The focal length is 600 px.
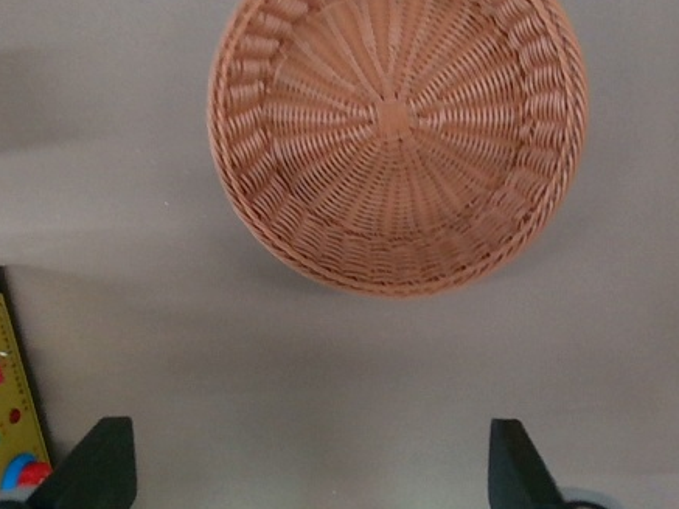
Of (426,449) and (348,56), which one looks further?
(426,449)

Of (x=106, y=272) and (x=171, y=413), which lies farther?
(x=171, y=413)

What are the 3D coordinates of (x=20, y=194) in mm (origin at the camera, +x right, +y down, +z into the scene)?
(-293, -56, 563)

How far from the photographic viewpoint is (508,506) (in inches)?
5.00

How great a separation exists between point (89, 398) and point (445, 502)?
1.292 feet

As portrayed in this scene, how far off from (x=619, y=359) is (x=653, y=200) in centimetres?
16.2

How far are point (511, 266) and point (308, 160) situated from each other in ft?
0.695

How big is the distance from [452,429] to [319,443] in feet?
0.461

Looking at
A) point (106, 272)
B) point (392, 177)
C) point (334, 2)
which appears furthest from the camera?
point (106, 272)

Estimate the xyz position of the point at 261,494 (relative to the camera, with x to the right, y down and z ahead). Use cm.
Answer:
(-8.4, 26.2, 67.0)

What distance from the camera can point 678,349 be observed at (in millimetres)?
576

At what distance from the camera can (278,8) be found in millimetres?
453

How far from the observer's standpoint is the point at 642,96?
1.621ft

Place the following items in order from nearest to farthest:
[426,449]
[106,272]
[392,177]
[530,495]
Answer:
[530,495]
[392,177]
[106,272]
[426,449]

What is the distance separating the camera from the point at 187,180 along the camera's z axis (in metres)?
0.547

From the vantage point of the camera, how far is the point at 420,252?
1.740ft

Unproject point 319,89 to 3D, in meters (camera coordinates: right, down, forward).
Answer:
(-0.016, -0.138, 0.497)

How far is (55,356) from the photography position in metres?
0.622

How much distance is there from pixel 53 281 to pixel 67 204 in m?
0.083

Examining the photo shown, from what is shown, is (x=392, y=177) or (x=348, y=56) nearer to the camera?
(x=348, y=56)

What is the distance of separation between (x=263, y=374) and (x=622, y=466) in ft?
1.271

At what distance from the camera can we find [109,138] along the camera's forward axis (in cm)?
53.8

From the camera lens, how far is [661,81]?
19.25 inches
